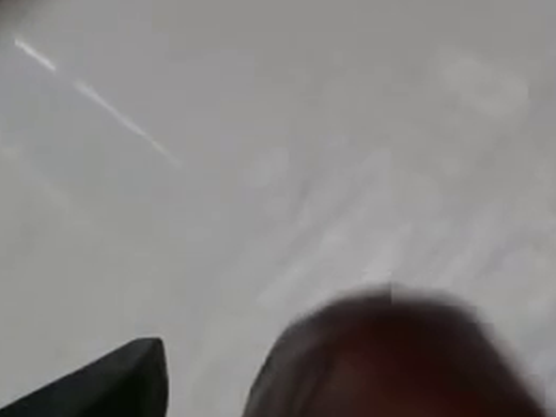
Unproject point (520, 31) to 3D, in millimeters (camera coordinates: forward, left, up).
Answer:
(203, -72, 52)

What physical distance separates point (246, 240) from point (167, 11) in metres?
0.091

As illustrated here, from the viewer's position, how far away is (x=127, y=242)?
20.8 centimetres

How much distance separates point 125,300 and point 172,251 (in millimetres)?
19

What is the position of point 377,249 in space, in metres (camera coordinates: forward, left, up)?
(0.186, -0.027, -0.011)

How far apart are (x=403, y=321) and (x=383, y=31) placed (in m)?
0.120

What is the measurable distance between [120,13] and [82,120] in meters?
0.042

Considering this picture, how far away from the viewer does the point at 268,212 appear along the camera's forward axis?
20.0 centimetres

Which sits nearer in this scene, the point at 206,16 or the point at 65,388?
the point at 65,388

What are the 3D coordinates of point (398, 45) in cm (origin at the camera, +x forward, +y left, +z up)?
(21.2, -3.7, 4.9)

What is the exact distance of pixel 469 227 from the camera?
0.182m

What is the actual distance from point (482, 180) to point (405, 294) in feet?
0.125

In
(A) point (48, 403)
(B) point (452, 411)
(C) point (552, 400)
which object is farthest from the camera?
(C) point (552, 400)

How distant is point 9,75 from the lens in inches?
9.75

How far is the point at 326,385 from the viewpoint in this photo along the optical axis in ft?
0.381

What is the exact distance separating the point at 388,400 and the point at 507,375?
0.062 meters

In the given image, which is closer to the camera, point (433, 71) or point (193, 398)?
point (193, 398)

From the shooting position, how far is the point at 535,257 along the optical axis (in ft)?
0.572

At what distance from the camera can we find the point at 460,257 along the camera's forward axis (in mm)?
179

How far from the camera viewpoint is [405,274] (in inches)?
7.14

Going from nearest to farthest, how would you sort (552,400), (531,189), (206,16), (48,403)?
(48,403) → (552,400) → (531,189) → (206,16)

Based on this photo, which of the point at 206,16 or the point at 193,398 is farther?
the point at 206,16

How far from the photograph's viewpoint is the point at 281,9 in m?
0.229
